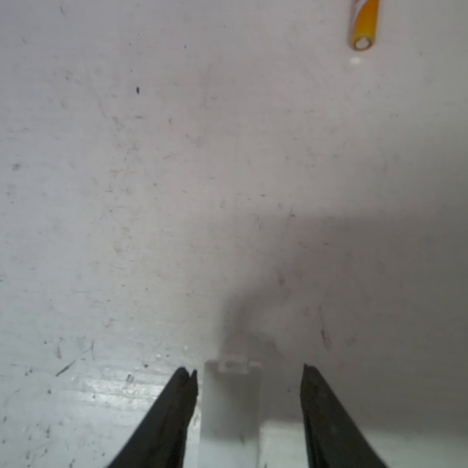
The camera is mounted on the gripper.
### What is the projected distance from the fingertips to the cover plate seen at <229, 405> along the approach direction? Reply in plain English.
In the pointing direction, the distance still to close between the jaws and the cover plate seen at <229, 405> is 10 mm.

